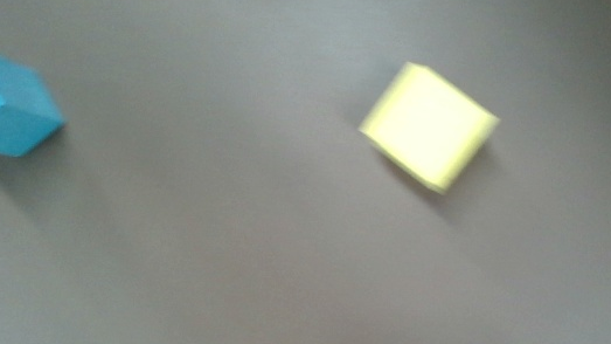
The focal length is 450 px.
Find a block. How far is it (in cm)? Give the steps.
Position in the image: (423, 122)
Endpoints: (399, 164), (455, 87)
Apparent size = √((455 - 399)² + (164 - 87)²) = 95 px
True size ≈ 6.2 cm
Distance from the camera = focal length · true size / apparent size = 450 · 6.2 / 95 = 29.4 cm
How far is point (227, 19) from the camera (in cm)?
39.9
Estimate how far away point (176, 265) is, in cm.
41.2
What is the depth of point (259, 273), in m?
0.399
